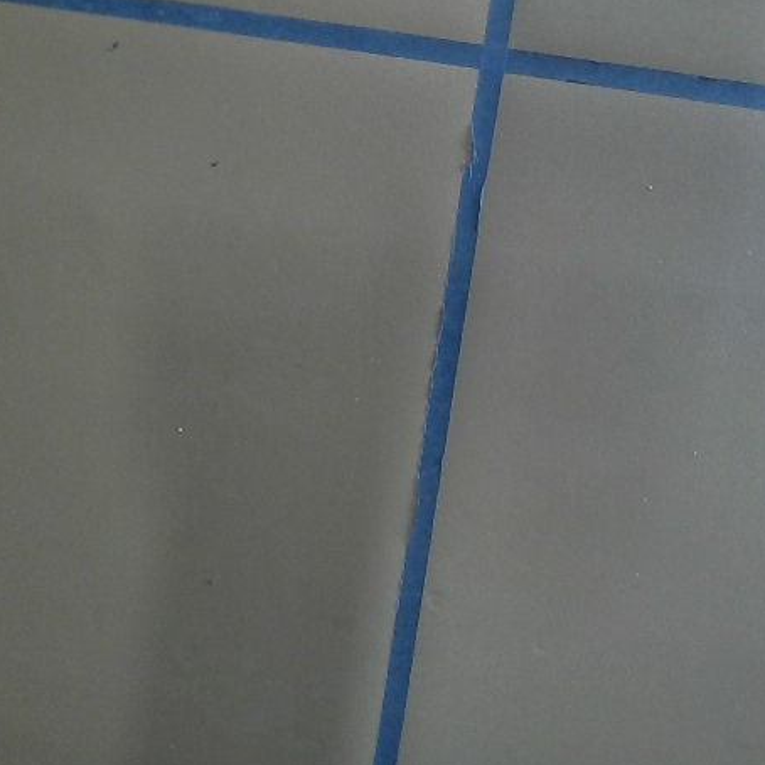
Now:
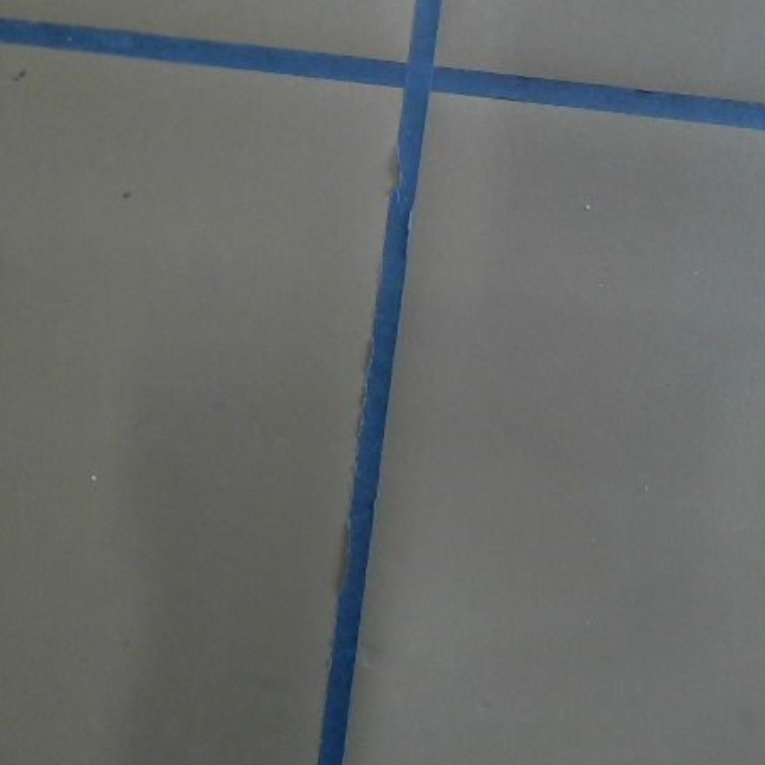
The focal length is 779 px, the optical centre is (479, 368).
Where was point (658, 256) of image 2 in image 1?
[714, 236]
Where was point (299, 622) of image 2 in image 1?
[370, 567]
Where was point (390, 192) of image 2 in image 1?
[463, 169]
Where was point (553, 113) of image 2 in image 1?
[620, 97]
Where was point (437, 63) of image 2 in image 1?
[511, 46]
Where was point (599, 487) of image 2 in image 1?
[651, 450]
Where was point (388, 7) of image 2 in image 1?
out of view
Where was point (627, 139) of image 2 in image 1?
[690, 123]
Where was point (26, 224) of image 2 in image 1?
[118, 190]
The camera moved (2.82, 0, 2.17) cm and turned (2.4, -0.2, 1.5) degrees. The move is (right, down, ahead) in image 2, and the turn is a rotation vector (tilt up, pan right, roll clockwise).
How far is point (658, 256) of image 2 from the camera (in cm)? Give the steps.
Match in image 1: (714, 236)
Lens distortion: small
With the camera's turn undone = (714, 236) rotated by (-2.4, 0.2, -1.5) degrees = (712, 263)
Parallax in x = 712 − 658 = 54 px
Pixels from centre = 712 − 479 = 233 px
Depth = (focal length × move right − pixels from centre × move ahead) ÷ parallax = (779 × 2.82 − 233 × 2.17) ÷ 54 = (2196.78 − 505.61) ÷ 54 = 1691.17 ÷ 54 = 31.3 cm
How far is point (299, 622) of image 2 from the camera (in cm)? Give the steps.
Match in image 1: (370, 567)
Lens distortion: small
With the camera's turn undone = (370, 567) rotated by (-2.4, 0.2, -1.5) degrees = (377, 605)
Parallax in x = 377 − 299 = 78 px
Pixels from centre = 377 − 479 = -102 px
Depth = (focal length × move right − pixels from centre × move ahead) ÷ parallax = (779 × 2.82 − (-102) × 2.17) ÷ 78 = (2196.78 − (-221.34)) ÷ 78 = 2418.12 ÷ 78 = 31.0 cm
